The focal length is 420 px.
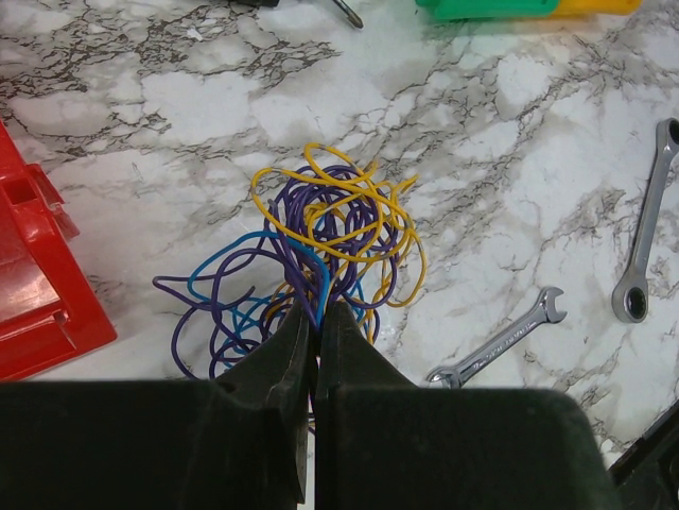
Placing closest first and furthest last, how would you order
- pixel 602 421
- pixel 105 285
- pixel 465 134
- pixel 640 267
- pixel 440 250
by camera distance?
pixel 105 285 → pixel 440 250 → pixel 465 134 → pixel 602 421 → pixel 640 267

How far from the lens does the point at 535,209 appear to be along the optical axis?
13.33 inches

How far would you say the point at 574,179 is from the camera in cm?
36.5

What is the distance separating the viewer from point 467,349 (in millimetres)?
294

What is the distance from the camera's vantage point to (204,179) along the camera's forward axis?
0.228 m

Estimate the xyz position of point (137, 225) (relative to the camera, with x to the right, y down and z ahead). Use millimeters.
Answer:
(-105, -18, 212)

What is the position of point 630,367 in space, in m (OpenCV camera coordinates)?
(0.261, 0.097, 0.373)

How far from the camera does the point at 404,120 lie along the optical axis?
0.291m

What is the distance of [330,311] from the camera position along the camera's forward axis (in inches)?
5.02

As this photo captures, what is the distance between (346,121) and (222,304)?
0.141 metres

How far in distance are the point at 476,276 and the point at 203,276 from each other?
192mm

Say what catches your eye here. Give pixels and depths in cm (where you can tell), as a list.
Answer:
- cables (330,239)
- small combination wrench (499,340): 30.5 cm
- red bin (32,287): 18.8 cm
- ratcheting wrench (645,239): 39.3 cm
- marble table (509,128): 33.6 cm

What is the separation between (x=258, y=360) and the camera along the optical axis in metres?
0.089

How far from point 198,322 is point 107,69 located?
0.139 metres

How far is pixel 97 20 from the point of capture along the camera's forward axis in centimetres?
21.3

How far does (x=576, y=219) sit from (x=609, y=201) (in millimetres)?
53

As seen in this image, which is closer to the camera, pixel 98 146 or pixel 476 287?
pixel 98 146

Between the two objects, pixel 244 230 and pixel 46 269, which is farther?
pixel 244 230
